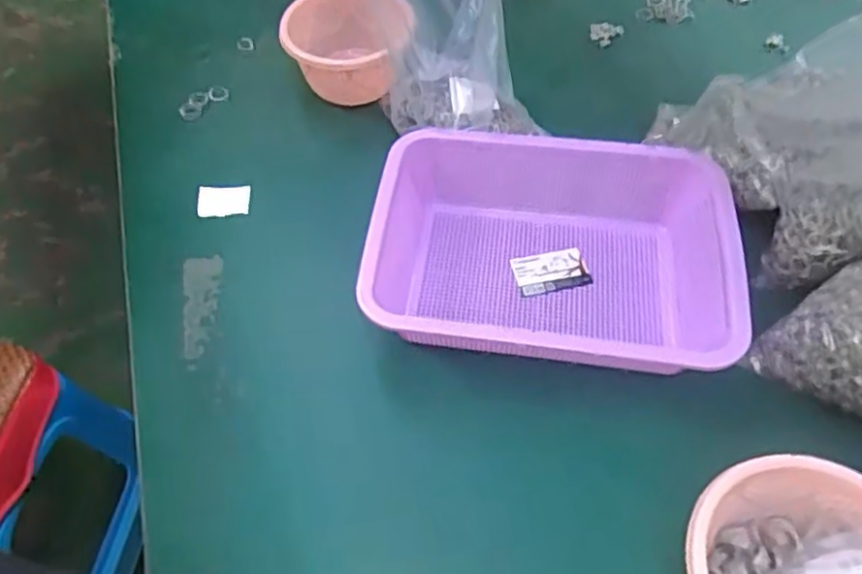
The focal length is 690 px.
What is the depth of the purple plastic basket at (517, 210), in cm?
61.1
